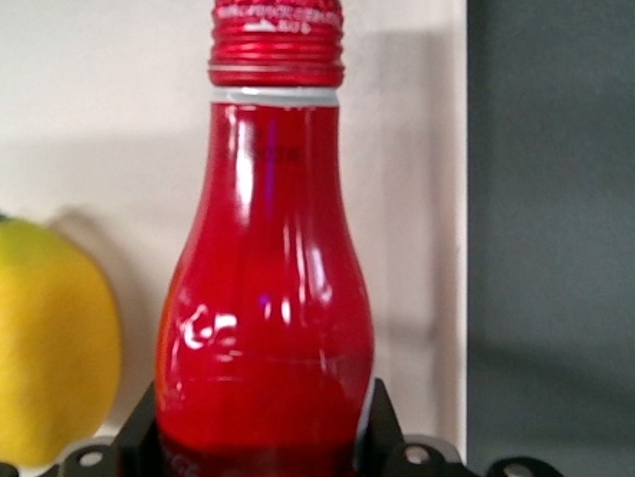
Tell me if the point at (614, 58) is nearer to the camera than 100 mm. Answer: No
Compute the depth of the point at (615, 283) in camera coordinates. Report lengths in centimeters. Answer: Maybe 17.1 cm.
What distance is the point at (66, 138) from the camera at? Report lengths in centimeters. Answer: I'd say 19.0 cm.
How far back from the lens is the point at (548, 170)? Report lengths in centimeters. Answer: Looks like 16.5 cm.
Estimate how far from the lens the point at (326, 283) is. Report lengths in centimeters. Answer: Roughly 11.3 cm.
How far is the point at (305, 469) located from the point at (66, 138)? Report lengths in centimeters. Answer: 14.0 cm
